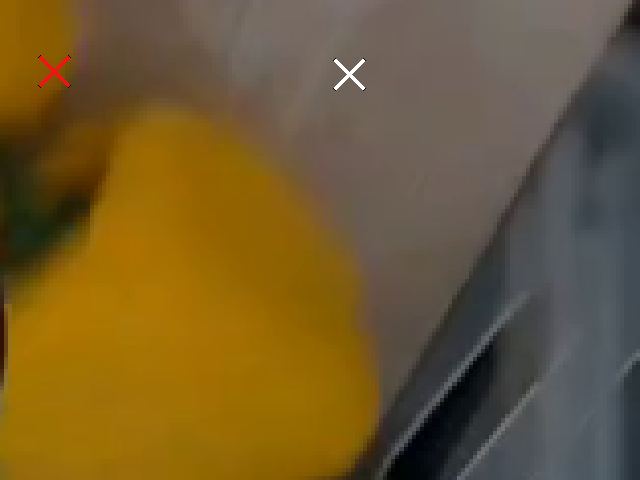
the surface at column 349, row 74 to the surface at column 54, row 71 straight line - 3.5 inches
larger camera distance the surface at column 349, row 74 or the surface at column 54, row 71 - The surface at column 349, row 74
